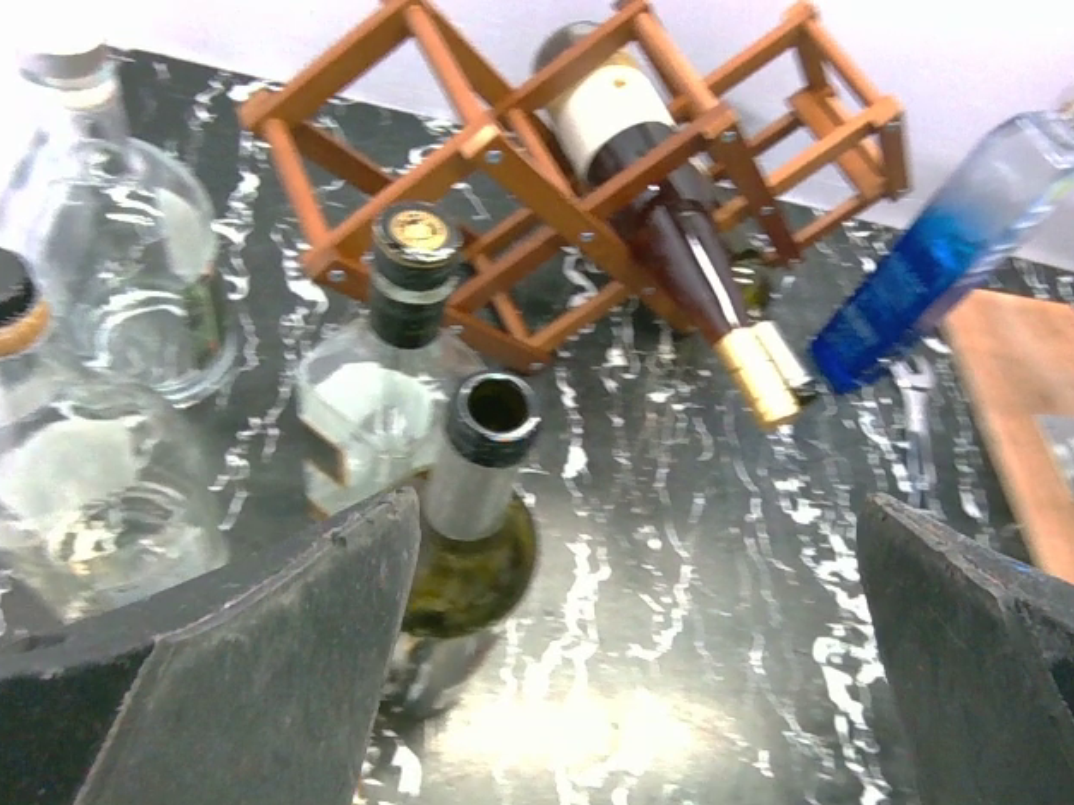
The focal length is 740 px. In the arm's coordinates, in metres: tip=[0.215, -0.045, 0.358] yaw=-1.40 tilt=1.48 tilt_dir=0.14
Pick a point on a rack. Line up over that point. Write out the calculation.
Rack: pixel (501, 144)
Where the gripper would land: (425, 768)
Error right in the image ≈ -0.032 m, ignoring height (the point only appears right of the landing spot because of the viewpoint)
Error up in the image ≈ 0.246 m
Image right, in the arm's axes = (cos(yaw), sin(yaw)) = (cos(-1.40), sin(-1.40)) = (0.170, -0.985)
Image up, in the arm's axes = (-sin(yaw), cos(yaw)) = (0.985, 0.170)
Move = error right × image right + error up × image up = -0.032 × (0.170, -0.985) + 0.246 × (0.985, 0.170) = (0.237, 0.073) m
Target = tip + move = (0.215, -0.045) + (0.237, 0.073) = (0.452, 0.028) m
Length of the move = √(0.237² + 0.073²) = 0.248 m
Lined up before moving (within 0.02 m)? 0.248 ≥ 0.02, so no
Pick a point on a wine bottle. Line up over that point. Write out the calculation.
Wine bottle: pixel (612, 119)
Where the gripper would land: (425, 768)
Error right in the image ≈ 0.039 m
Error up in the image ≈ 0.373 m
Image right, in the arm's axes = (cos(yaw), sin(yaw)) = (cos(-1.40), sin(-1.40)) = (0.170, -0.985)
Image up, in the arm's axes = (-sin(yaw), cos(yaw)) = (0.985, 0.170)
Move = error right × image right + error up × image up = 0.039 × (0.170, -0.985) + 0.373 × (0.985, 0.170) = (0.374, 0.025) m
Target = tip + move = (0.215, -0.045) + (0.374, 0.025) = (0.589, -0.020) m
Length of the move = √(0.374² + 0.025²) = 0.375 m
Lined up before moving (within 0.02 m)? 0.375 ≥ 0.02, so no
